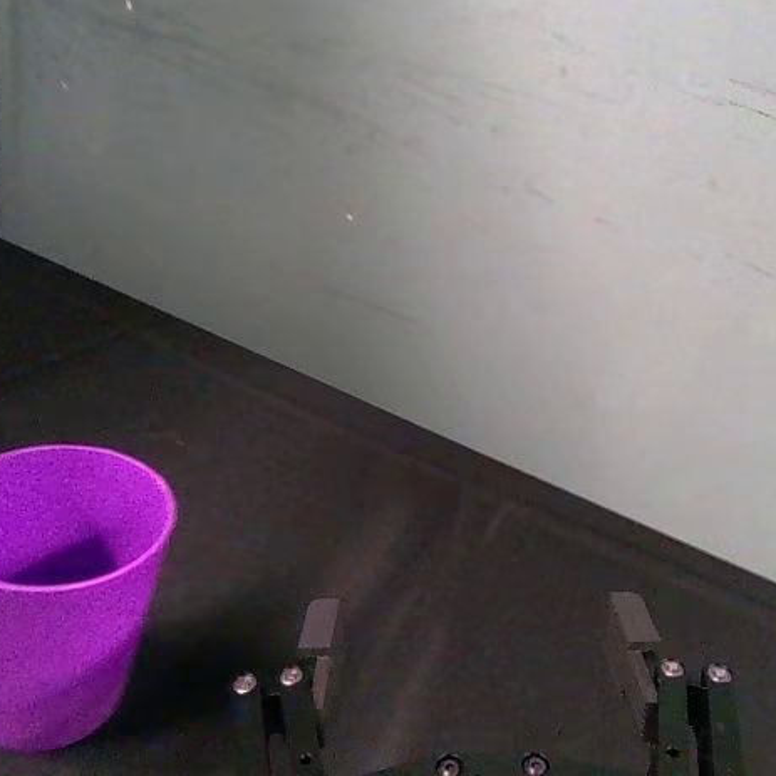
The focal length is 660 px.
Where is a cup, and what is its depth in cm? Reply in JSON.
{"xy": [47, 615], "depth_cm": 17.1}
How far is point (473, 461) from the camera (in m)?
0.43
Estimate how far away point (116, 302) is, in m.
0.48
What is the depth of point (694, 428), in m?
0.69
